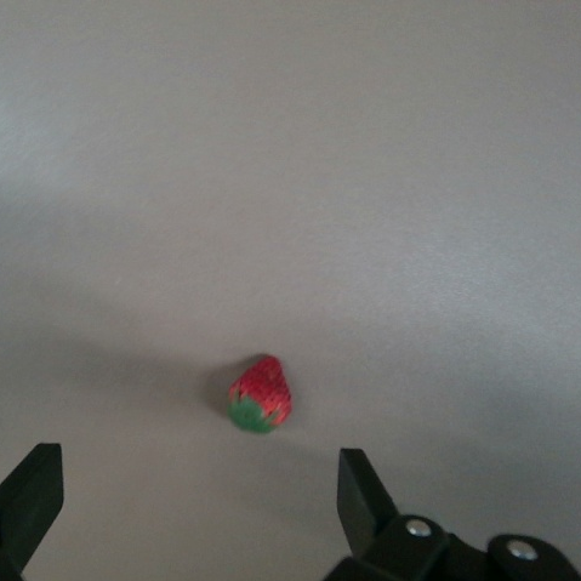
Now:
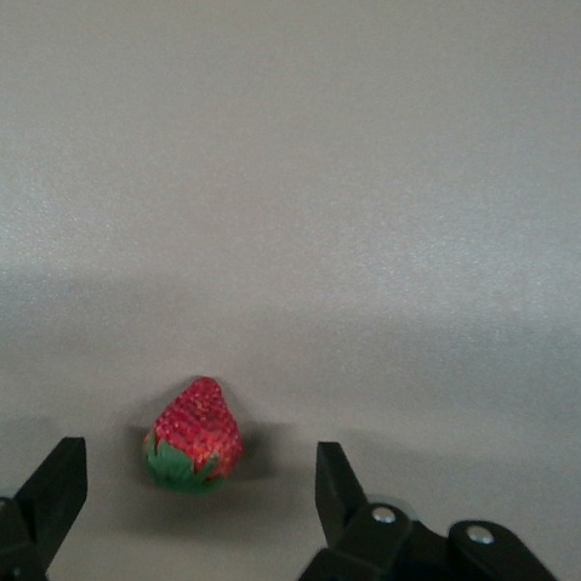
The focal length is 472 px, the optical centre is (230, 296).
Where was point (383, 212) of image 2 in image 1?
[413, 268]
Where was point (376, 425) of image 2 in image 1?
[377, 408]
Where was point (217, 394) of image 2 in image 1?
[280, 370]
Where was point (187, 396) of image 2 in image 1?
[261, 367]
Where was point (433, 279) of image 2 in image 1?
[436, 319]
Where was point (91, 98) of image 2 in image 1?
[229, 147]
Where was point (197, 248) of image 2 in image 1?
[282, 267]
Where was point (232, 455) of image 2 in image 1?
[287, 411]
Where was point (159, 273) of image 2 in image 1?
[252, 279]
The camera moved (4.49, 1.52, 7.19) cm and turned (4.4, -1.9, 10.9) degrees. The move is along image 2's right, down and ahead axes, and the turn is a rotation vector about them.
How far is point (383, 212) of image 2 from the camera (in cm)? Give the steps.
In image 1: (413, 268)
Lens distortion: small
Corrected for the turn = (413, 268) rotated by (-4.4, 1.9, -10.9) degrees = (425, 268)
Disparity in y = 268 - 212 = 56 px
Pixels from centre = 268 - 296 = -28 px
Depth = (focal length × move down - pixels from centre × move ahead) / disparity = (472 × 1.52 - (-28) × 7.19) / 56 = (717.44 - (-201.32)) / 56 = 918.76 / 56 = 16.4 cm
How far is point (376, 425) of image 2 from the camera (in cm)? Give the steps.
In image 1: (377, 408)
Lens distortion: small
Corrected for the turn = (377, 408) rotated by (-4.4, 1.9, -10.9) degrees = (420, 416)
Disparity in x = 420 - 376 = 44 px
Pixels from centre = 420 - 230 = 190 px
Depth = (focal length × move right - pixels from centre × move ahead) / disparity = (472 × 4.49 - 190 × 7.19) / 44 = (2119.28 - 1366.1) / 44 = 753.18 / 44 = 17.1 cm
